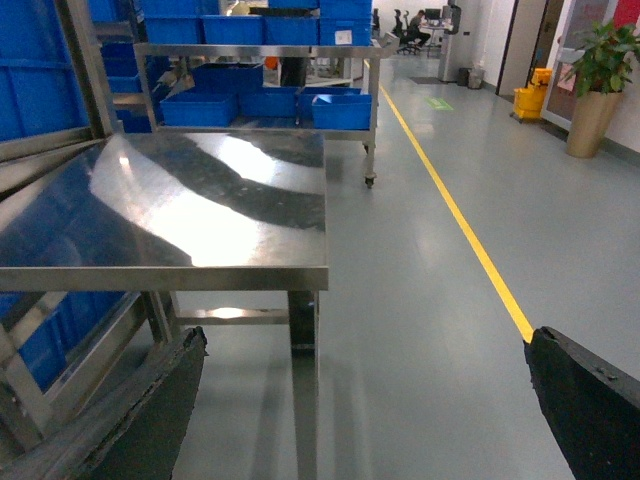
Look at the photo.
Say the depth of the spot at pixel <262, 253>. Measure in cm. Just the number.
53.6

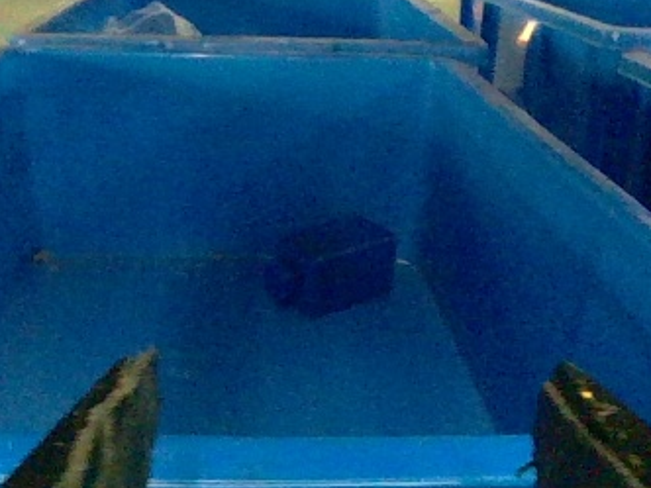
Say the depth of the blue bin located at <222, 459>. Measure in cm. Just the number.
15.5

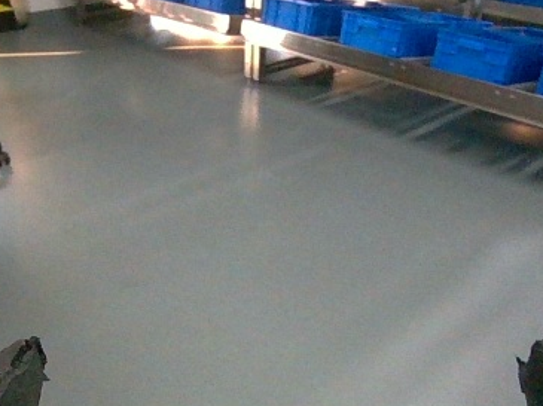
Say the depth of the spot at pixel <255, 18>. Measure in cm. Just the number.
314.2

